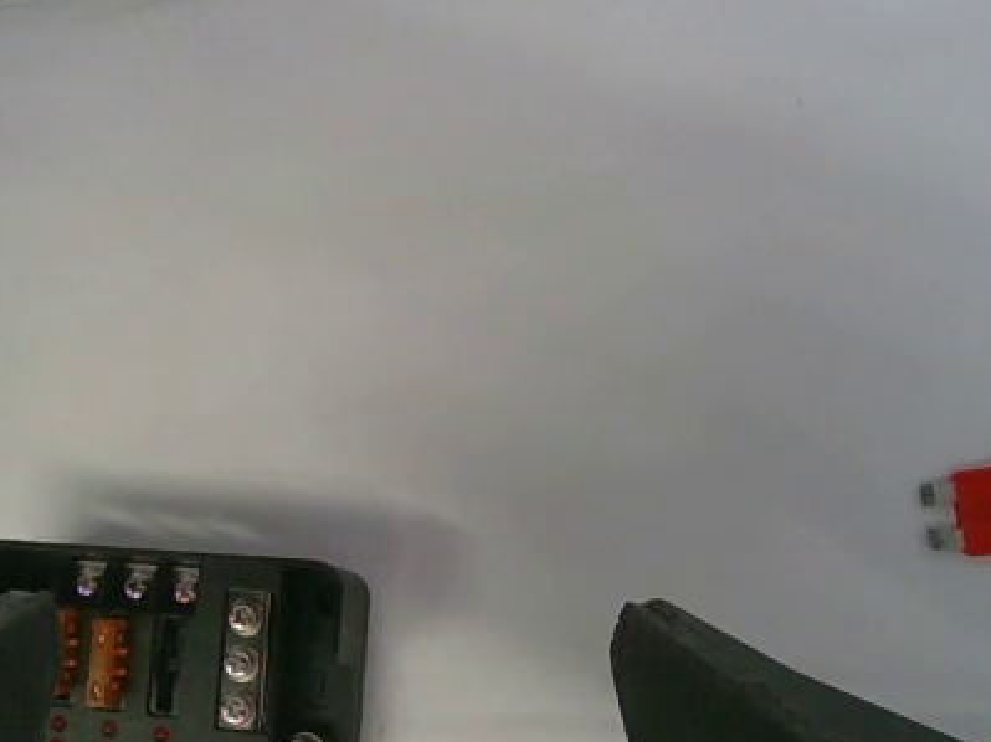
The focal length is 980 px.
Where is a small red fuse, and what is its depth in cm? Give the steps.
Pixel: (984, 495)
Edge pixels: (969, 470), (982, 556)
Apparent span = √((982 - 969)² + (556 - 470)²) = 87 px
Actual span ≈ 1.8 cm
Depth = focal length × actual span / apparent span = 980 × 1.8 / 87 = 20.3 cm
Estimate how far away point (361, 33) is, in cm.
25.2
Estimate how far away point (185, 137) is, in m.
0.259
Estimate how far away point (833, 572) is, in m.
0.212
